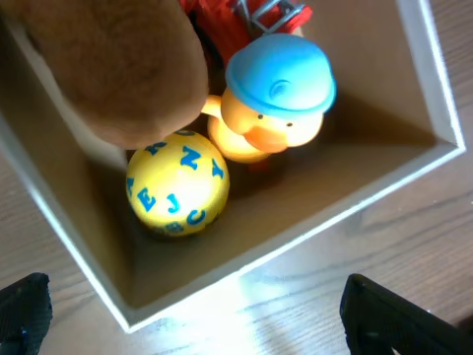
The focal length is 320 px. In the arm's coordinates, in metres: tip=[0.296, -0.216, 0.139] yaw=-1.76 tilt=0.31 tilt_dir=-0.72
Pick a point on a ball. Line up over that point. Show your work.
Ball: at (176, 177)
Spot straight below the gripper: (164, 209)
Error right in the image ~ 0.007 m
Error up in the image ~ 0.019 m
Image right, in the arm's axes = (cos(yaw), sin(yaw)) = (cos(-1.76), sin(-1.76)) = (-0.188, -0.982)
Image up, in the arm's axes = (-sin(yaw), cos(yaw)) = (0.982, -0.188)
Move = error right * image right + error up * image up = 0.007 * (-0.188, -0.982) + 0.019 * (0.982, -0.188) = (0.017, -0.010) m
Goal = tip + move = (0.296, -0.216) + (0.017, -0.010) = (0.313, -0.226) m
Length of the move = sqrt(0.017**2 + (-0.010)**2) = 0.01972 m
Already lined up (within 0.02 m)? 0.01972 < 0.02, so yes
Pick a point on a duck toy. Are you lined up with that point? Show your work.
Duck toy: at (275, 102)
Spot straight below the gripper: (164, 209)
Error right in the image ~ 0.047 m
Error up in the image ~ 0.058 m
Image right, in the arm's axes = (cos(yaw), sin(yaw)) = (cos(-1.76), sin(-1.76)) = (-0.188, -0.982)
Image up, in the arm's axes = (-sin(yaw), cos(yaw)) = (0.982, -0.188)
Move = error right * image right + error up * image up = 0.047 * (-0.188, -0.982) + 0.058 * (0.982, -0.188) = (0.048, -0.057) m
Goal = tip + move = (0.296, -0.216) + (0.048, -0.057) = (0.344, -0.273) m
Length of the move = sqrt(0.048**2 + (-0.057)**2) = 0.075 m
Lined up (within 0.02 m)? 0.075 >= 0.02, so no
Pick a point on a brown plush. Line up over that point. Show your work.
Brown plush: at (117, 45)
Spot straight below the gripper: (164, 209)
Error right in the image ~ -0.021 m
Error up in the image ~ 0.078 m
Image right, in the arm's axes = (cos(yaw), sin(yaw)) = (cos(-1.76), sin(-1.76)) = (-0.188, -0.982)
Image up, in the arm's axes = (-sin(yaw), cos(yaw)) = (0.982, -0.188)
Move = error right * image right + error up * image up = -0.021 * (-0.188, -0.982) + 0.078 * (0.982, -0.188) = (0.081, 0.006) m
Goal = tip + move = (0.296, -0.216) + (0.081, 0.006) = (0.377, -0.210) m
Length of the move = sqrt(0.081**2 + 0.006**2) = 0.081 m
Already lined up (within 0.02 m)? 0.081 >= 0.02, so no
